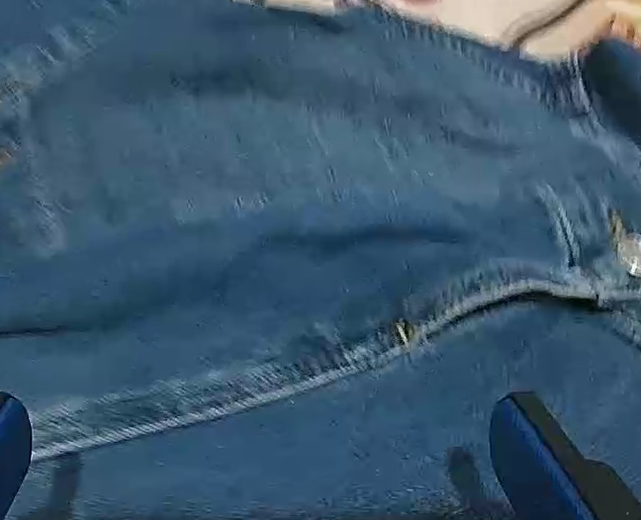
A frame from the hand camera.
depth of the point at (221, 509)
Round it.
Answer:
About 6 inches from the camera.
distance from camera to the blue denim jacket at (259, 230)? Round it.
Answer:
7 inches from the camera.
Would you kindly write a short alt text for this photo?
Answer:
A close-up of a blue denim garment with visible seams, seen between a robot gripper's fingers.
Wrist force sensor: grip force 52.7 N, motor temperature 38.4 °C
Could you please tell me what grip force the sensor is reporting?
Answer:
52.7 N
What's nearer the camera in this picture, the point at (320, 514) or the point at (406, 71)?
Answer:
The point at (320, 514) is nearer the lens.
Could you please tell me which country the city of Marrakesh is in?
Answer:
Marrakesh is in Morocco.
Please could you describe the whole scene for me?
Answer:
A piece of blue denim clothing fills most of the view, with a faded seam running across it and a metal button near the right edge. Blue and black gripper fingers show at the lower left and lower right. A pale surface with a dark curved line is partly visible at the top.
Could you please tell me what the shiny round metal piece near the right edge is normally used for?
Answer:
Fastening clothing
